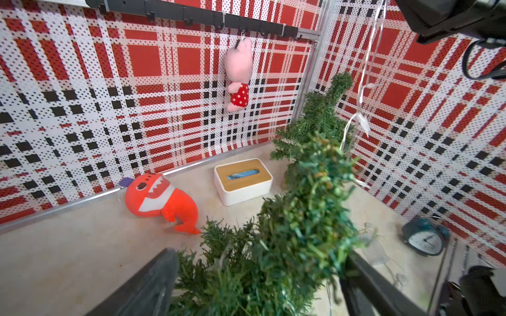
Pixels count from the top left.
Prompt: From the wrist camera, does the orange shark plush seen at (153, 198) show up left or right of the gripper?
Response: Left.

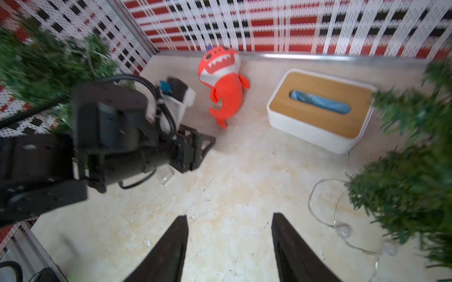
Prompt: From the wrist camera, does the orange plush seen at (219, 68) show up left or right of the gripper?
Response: Left.

